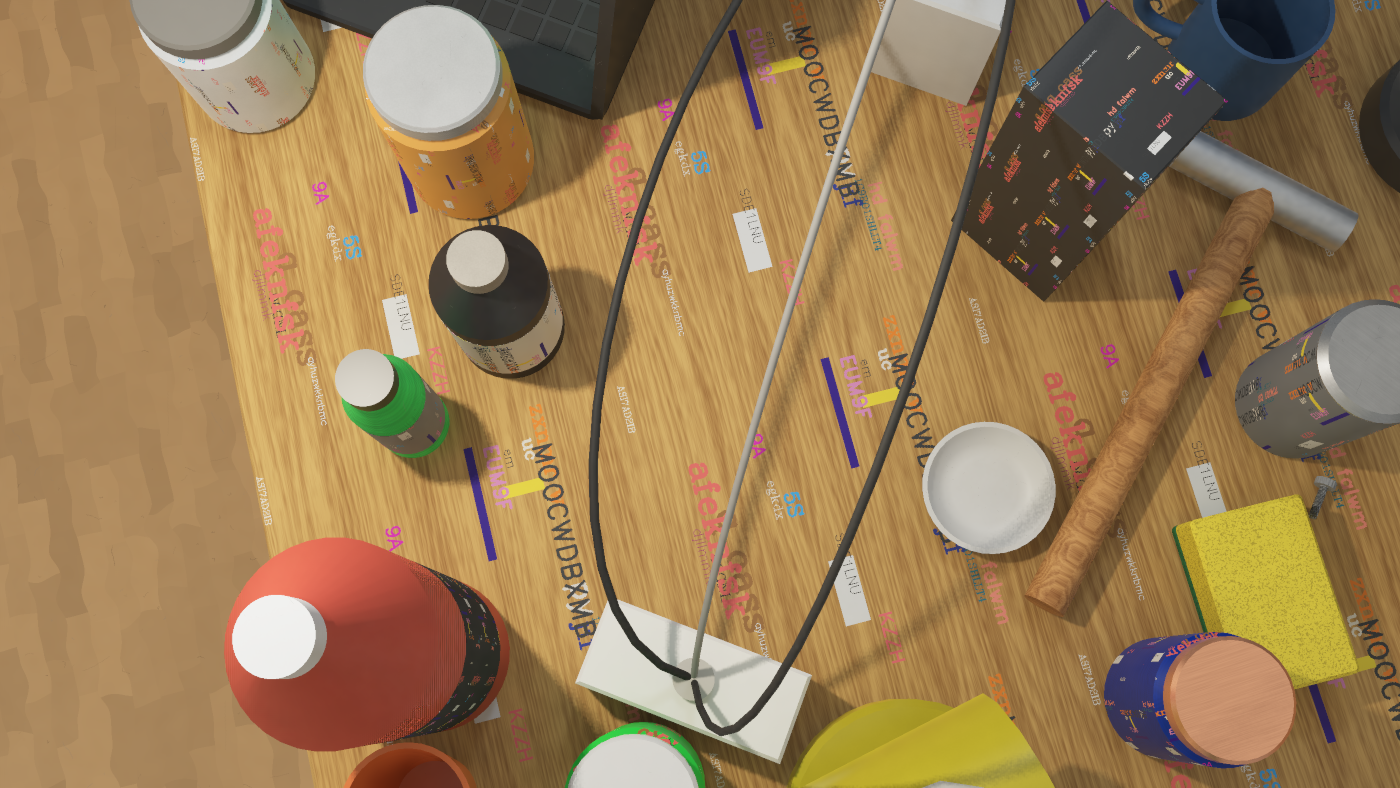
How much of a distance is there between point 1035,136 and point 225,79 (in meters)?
0.450

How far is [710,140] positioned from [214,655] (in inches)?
35.11

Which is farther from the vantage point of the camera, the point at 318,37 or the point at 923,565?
the point at 318,37

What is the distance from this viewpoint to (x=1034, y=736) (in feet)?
2.628

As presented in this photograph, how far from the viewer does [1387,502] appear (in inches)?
32.62

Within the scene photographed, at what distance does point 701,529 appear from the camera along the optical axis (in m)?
0.825

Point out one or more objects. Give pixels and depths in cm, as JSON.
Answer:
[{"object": "bottle", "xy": [392, 403], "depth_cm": 73.1}, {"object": "bolt", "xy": [1321, 494], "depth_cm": 82.1}]

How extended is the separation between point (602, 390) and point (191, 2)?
1.062 ft

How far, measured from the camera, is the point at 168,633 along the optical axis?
1467mm

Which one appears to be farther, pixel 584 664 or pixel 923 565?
pixel 923 565

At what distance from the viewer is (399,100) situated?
733 mm

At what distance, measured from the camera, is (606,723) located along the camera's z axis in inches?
31.60

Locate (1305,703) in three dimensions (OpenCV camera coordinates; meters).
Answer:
(0.348, 0.178, 0.805)

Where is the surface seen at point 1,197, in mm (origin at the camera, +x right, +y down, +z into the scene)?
(-780, -219, 1564)

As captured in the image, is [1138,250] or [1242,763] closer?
[1242,763]

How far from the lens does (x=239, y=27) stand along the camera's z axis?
2.510 ft

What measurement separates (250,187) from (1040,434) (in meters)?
0.506

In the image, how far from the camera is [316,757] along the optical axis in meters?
0.799
